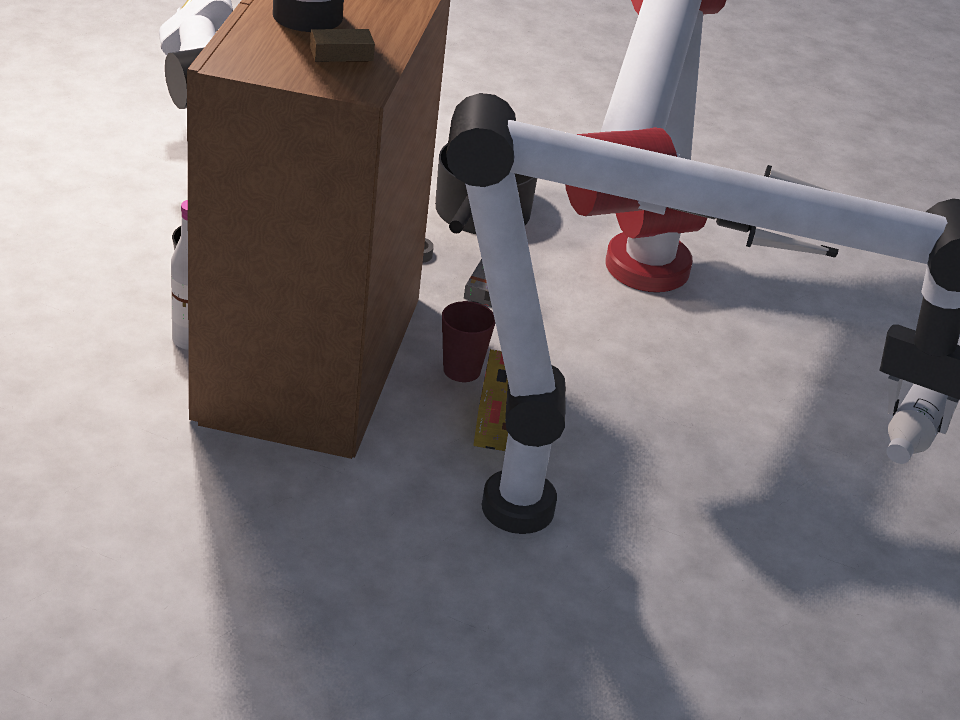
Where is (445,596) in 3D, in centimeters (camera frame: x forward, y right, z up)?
(193.2, -4.3, -29.5)

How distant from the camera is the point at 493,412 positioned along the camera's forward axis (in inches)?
83.53

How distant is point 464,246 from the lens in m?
2.558

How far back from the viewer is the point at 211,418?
212.0 cm

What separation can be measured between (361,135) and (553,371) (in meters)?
0.391

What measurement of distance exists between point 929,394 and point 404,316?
30.61 inches

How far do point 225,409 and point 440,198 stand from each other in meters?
0.663

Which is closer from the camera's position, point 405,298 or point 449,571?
point 449,571

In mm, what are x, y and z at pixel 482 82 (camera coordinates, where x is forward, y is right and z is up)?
(3020, 5, 541)

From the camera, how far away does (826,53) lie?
10.813 feet

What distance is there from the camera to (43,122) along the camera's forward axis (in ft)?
8.924

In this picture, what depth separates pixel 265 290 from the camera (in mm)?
1973

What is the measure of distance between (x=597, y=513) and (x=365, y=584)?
1.129 feet

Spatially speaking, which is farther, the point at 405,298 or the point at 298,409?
the point at 405,298

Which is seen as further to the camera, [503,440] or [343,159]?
[503,440]

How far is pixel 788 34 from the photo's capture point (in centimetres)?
335.0

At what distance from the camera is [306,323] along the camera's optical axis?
1991mm
